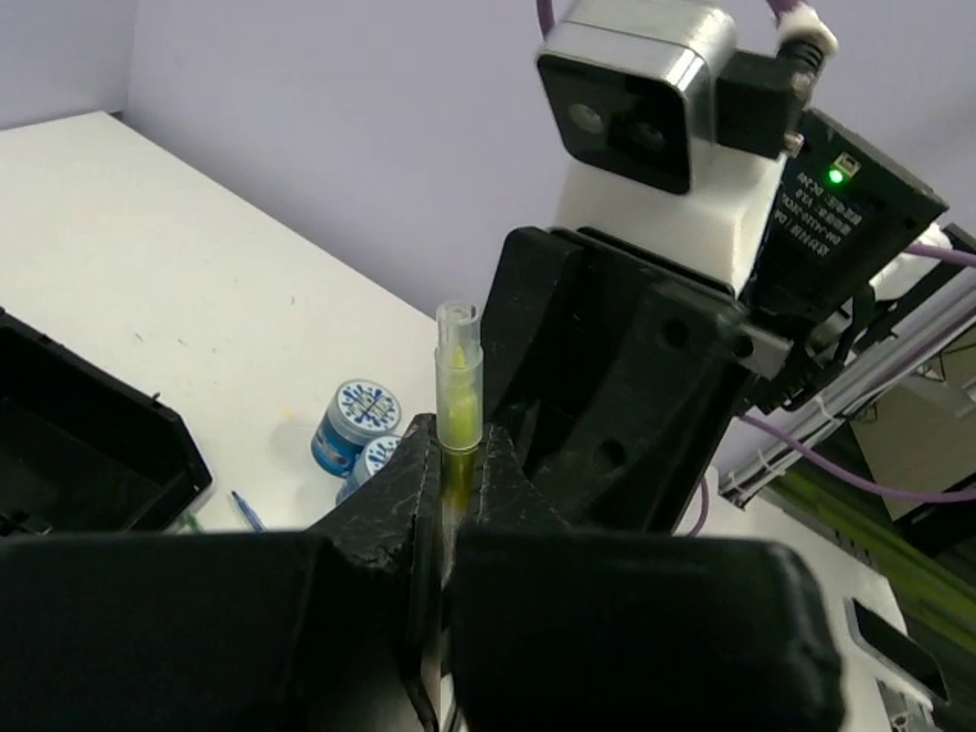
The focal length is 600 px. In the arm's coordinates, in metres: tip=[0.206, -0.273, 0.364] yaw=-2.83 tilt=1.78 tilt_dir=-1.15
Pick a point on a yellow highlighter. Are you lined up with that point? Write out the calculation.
Yellow highlighter: pixel (458, 389)
Going straight down, the gripper lands: below the image
Error right in the image ≈ -0.014 m
Error up in the image ≈ -0.021 m (measured parallel to the ground, though from here the point appears above the landing spot)
Image right, in the arm's axes = (cos(yaw), sin(yaw)) = (cos(-2.83), sin(-2.83)) = (-0.952, -0.307)
Image up, in the arm's axes = (-sin(yaw), cos(yaw)) = (0.307, -0.952)
Move = error right × image right + error up × image up = -0.014 × (-0.952, -0.307) + (-0.021) × (0.307, -0.952) = (0.007, 0.024) m
New position = tip + move = (0.206, -0.273) + (0.007, 0.024) = (0.213, -0.249) m
Distance to move = √(0.007² + 0.024²) = 0.025 m
Lined up (within 0.02 m)? 0.025 ≥ 0.02, so no
